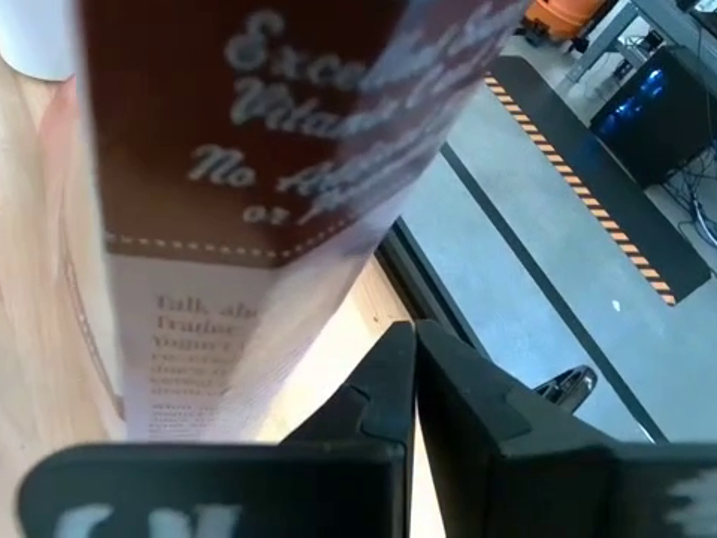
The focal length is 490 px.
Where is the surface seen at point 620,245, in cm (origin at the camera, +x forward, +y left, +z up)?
(195.6, -106.3, 9.4)

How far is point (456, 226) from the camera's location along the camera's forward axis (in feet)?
5.39

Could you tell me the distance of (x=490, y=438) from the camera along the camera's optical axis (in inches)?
2.39

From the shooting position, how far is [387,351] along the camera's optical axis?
0.09 m

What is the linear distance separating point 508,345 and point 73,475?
149.9 cm

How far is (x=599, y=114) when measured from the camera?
2.43 m

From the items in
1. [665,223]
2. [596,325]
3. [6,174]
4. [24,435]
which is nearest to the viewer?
[24,435]

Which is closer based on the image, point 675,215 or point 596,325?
point 596,325

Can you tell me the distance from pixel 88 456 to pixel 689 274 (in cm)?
245.9

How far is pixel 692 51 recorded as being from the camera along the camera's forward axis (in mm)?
2175

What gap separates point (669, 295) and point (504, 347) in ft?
3.06

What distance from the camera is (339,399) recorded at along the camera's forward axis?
6.9cm

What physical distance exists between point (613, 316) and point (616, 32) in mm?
1639

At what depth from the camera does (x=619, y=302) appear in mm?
1752

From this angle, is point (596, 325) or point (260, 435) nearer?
point (260, 435)

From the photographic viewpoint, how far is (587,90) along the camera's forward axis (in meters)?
2.65

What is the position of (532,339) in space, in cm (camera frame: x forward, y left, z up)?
(149.5, -53.6, -21.8)

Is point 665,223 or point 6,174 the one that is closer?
point 6,174

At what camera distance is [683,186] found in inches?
94.89

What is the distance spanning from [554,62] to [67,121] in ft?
9.64

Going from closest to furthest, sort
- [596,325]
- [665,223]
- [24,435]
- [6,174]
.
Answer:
[24,435] < [6,174] < [596,325] < [665,223]

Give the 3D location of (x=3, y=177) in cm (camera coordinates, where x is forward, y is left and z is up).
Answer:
(25.2, 18.5, 4.8)

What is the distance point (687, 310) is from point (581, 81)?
144.5 centimetres
